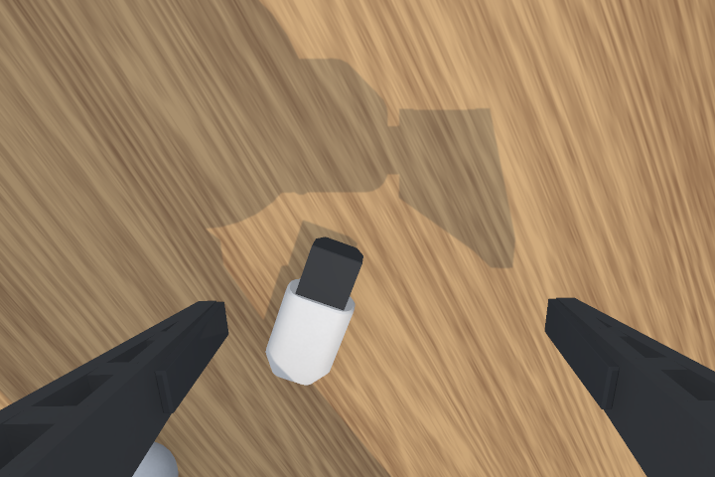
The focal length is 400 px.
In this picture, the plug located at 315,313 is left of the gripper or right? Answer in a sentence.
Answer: Compared with the jaws, the plug located at 315,313 is off to the left.
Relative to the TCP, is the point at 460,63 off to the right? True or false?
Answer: True.
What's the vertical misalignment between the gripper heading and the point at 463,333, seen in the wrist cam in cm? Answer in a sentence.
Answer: The TCP, moving up or down in the tool frame to center on the point at 463,333, needs to go 1.9 cm down.
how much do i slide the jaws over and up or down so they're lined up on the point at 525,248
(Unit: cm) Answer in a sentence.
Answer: The planar move that aligns the end effector with the point at 525,248 is 4.1 cm to the right and 1.0 cm up.
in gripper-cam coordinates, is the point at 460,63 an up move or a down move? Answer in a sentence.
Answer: As shown by the wrist cam, the gripper reaches the point at 460,63 in aim by moving up.
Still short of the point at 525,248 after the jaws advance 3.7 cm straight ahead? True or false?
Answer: False.
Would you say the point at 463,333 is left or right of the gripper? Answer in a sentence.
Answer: With respect to the fingers, the point at 463,333 is located on the right.
